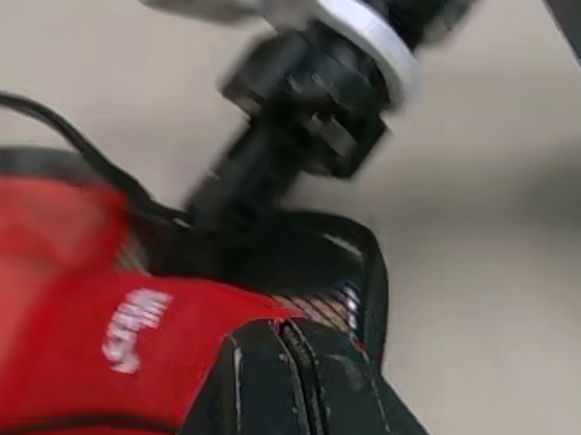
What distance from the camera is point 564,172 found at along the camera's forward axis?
339 millimetres

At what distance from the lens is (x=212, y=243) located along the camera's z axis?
264mm

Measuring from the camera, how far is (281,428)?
67mm

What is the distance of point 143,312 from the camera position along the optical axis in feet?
0.756

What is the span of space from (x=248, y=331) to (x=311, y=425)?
0.020 meters

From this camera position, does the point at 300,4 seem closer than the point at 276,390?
No

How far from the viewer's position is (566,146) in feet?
1.169

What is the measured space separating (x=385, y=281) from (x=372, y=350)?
0.038 m

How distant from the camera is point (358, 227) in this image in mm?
281

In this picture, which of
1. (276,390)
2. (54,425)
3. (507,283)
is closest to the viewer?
(276,390)

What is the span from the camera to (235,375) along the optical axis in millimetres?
75

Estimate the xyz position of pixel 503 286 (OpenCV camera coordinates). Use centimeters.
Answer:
(8.4, 2.8, 28.0)

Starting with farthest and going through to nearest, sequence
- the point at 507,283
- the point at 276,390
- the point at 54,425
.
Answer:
the point at 507,283 > the point at 54,425 > the point at 276,390

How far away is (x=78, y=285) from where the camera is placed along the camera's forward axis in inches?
9.78

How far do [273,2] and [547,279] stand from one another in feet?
0.501

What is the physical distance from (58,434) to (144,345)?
40 mm

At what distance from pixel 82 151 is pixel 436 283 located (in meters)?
0.180

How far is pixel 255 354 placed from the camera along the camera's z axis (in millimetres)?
80

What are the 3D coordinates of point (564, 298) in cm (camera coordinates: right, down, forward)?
(10.5, 3.2, 27.4)

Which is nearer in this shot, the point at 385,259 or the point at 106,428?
the point at 106,428

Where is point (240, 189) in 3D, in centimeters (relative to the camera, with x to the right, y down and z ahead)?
(-1.9, -1.0, 25.9)

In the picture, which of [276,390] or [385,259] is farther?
[385,259]

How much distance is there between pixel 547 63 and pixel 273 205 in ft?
0.771
